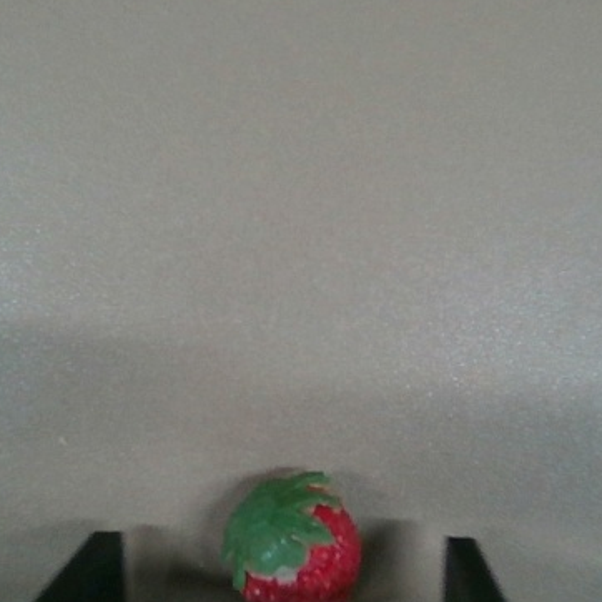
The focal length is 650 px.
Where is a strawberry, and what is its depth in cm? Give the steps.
Location: (291, 539)
Endpoints: (223, 547), (360, 547)
Apparent size = 360 - 223 = 137 px
Physical size ≈ 3.1 cm
Distance = focal length · physical size / apparent size = 650 · 3.1 / 137 = 14.7 cm
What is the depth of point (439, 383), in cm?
16.4
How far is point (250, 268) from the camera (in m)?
0.160
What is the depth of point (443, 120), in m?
0.166
